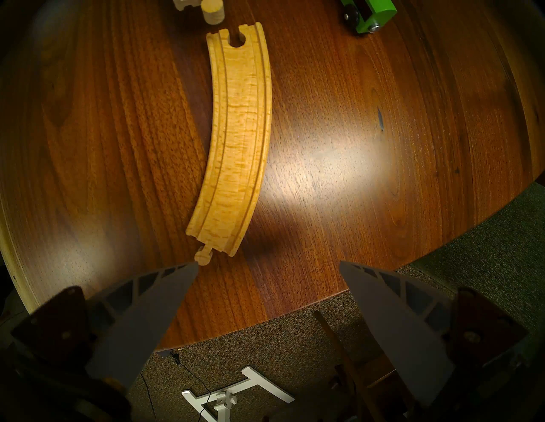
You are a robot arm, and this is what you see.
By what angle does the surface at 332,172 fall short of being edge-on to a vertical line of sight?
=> 90 degrees
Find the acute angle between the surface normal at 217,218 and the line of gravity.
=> 2 degrees
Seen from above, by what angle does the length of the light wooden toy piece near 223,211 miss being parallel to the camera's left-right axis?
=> 83 degrees
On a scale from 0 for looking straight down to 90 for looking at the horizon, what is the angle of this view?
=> 13 degrees
